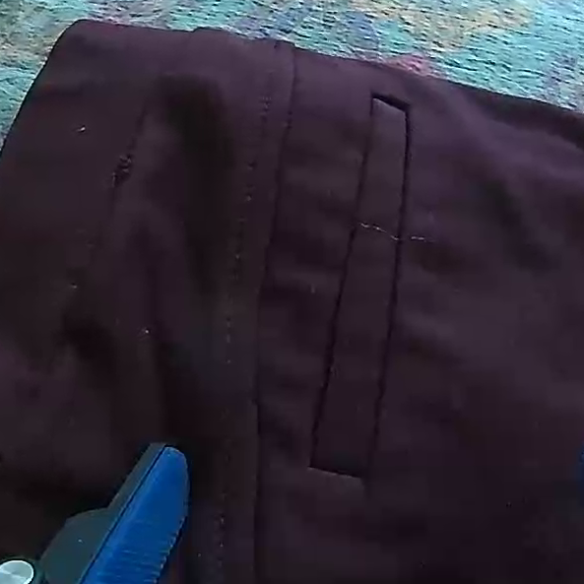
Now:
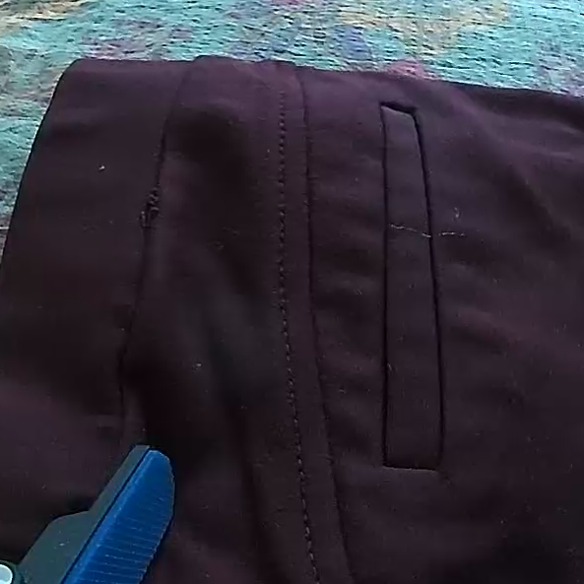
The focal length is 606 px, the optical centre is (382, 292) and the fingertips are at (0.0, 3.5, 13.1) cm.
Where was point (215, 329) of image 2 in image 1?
[163, 305]
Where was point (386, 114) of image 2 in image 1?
[377, 107]
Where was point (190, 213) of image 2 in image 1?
[161, 184]
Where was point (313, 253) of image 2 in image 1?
[273, 241]
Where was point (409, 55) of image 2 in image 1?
[416, 50]
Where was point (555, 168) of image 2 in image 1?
[547, 184]
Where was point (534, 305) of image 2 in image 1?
[498, 322]
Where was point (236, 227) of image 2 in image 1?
[202, 204]
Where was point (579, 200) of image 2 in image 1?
[567, 220]
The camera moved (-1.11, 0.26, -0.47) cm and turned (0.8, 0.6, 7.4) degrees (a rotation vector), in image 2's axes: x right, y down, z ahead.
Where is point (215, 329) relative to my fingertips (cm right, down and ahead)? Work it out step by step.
In image 1: (163, 305)
Lens distortion: too large to triangulate
Estimated depth ≈ 12.6 cm
Right of the camera = (x − centre x) × depth / focal length = (215 − 382) × 12.6 / 606 = -3.5 cm
Down from the camera = (y − centre y) × depth / focal length = (329 − 292) × 12.6 / 606 = 0.8 cm
Offset = (right, down, depth) − fingertips = (-3.5, 0.8, 12.6) − (0.0, 3.5, 13.1) = (-3.5, -2.7, -0.5) cm
If I closed now, would that point be between the fingertips? no
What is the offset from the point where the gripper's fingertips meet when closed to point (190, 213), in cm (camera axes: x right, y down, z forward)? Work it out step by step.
In image 1: (161, 184)
Lens distortion: too large to triangulate
Estimated depth ≈ 13.7 cm
Right of the camera ≈ -4.5 cm
Down from the camera ≈ -1.9 cm
Offset = (right, down, depth) − fingertips = (-4.5, -1.9, 13.7) − (0.0, 3.5, 13.1) = (-4.5, -5.4, 0.6) cm
If I closed now, would that point be between the fingertips? no
